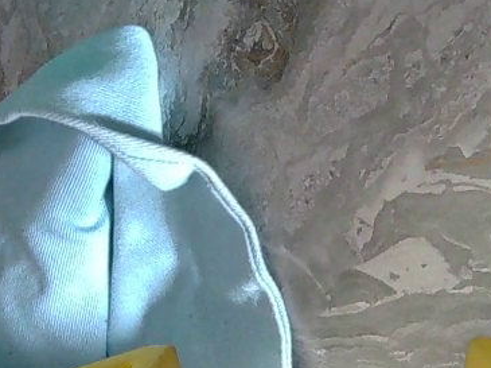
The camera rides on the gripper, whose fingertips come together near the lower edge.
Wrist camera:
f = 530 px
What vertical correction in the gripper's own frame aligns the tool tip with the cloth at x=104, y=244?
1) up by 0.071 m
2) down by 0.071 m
2

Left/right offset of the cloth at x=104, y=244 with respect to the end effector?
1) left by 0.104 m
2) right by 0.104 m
1

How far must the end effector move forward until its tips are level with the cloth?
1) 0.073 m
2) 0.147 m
2

